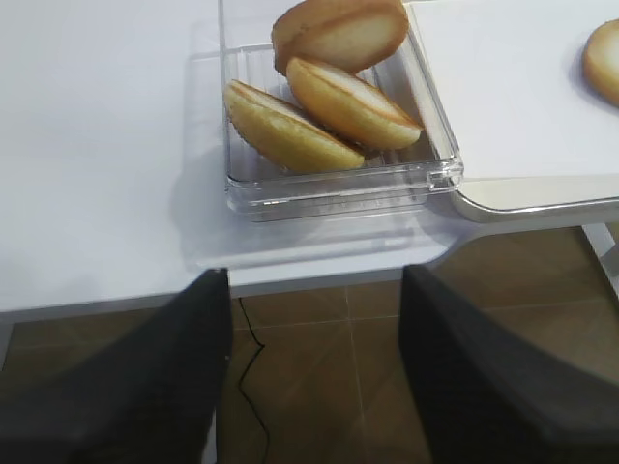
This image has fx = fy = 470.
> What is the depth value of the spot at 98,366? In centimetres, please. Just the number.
7.2
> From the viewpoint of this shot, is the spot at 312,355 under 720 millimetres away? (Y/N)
N
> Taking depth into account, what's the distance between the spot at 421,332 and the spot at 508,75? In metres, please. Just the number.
0.357
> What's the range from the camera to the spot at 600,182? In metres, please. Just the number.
0.319
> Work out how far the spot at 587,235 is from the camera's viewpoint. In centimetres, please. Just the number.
119.3
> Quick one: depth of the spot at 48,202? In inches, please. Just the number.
13.6
